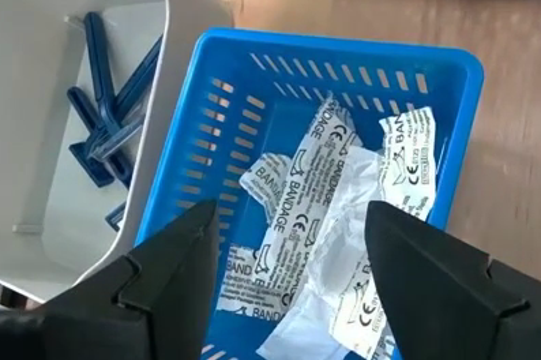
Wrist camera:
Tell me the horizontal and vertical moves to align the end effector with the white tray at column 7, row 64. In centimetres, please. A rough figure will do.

left by 17, then up by 1

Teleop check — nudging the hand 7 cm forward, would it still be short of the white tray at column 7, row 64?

yes

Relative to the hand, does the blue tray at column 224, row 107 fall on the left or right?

left

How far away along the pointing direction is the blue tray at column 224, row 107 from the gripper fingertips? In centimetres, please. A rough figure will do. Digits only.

10

